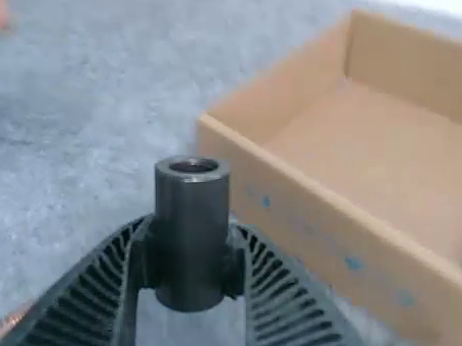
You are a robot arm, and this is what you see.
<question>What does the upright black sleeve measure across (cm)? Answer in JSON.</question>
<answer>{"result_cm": 1.7}</answer>
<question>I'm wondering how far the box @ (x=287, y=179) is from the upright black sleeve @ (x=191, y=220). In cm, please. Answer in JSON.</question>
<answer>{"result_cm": 9.3}</answer>
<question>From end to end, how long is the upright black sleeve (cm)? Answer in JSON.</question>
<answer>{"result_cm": 3.8}</answer>
